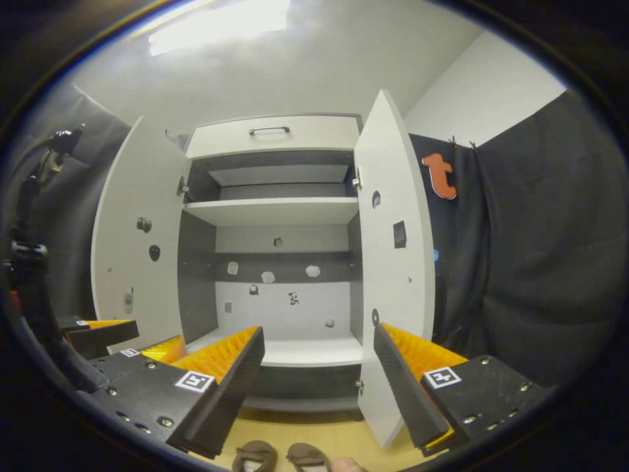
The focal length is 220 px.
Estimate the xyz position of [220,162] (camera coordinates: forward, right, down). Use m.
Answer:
(0.536, -0.274, -0.245)

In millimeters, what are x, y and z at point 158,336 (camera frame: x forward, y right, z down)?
(315, -342, 246)

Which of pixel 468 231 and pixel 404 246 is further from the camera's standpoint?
pixel 468 231

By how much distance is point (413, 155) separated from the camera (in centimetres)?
24.2

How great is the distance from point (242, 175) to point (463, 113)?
1.613 meters

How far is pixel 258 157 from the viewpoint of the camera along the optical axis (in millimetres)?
535

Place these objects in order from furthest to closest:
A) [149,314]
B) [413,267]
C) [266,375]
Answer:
[266,375], [149,314], [413,267]

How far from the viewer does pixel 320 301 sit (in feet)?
2.359

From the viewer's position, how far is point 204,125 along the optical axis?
20.35 inches

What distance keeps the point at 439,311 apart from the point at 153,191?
3.679 ft

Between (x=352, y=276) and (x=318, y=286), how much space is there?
0.131 metres

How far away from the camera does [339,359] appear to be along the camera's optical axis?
44.2cm

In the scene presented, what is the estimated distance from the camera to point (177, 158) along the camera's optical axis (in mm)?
424

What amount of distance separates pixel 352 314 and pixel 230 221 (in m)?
0.550

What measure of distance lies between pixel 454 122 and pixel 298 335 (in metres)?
1.864

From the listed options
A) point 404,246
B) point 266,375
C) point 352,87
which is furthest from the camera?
point 352,87

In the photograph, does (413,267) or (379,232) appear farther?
(379,232)

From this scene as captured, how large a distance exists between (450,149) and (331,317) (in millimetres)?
1170

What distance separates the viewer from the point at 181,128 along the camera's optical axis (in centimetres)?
165.7

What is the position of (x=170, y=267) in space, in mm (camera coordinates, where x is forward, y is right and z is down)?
(420, -350, 85)

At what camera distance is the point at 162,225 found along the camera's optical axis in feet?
1.282

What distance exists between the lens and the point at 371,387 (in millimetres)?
331

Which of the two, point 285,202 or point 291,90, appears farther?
point 291,90
